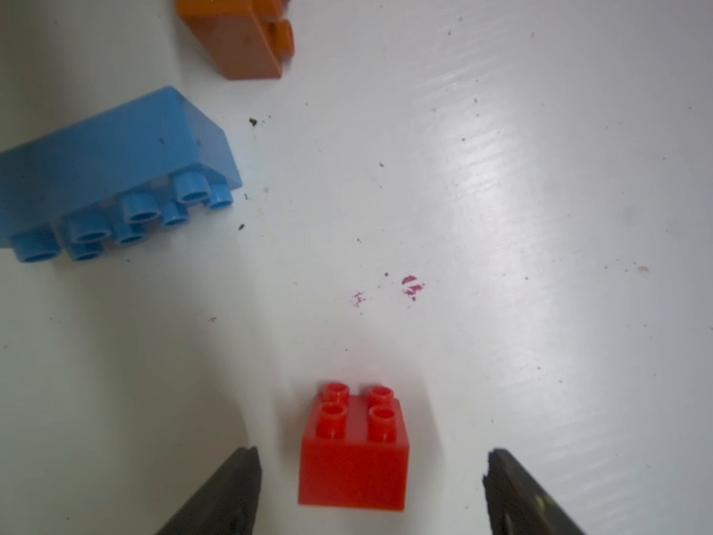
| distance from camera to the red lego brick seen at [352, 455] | 3.6 inches |
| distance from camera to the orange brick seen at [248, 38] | 3.6 inches |
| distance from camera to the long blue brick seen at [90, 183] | 3.3 inches |
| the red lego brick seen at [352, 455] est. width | 1.2 inches |
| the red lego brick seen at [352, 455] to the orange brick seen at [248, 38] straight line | 4.5 inches |
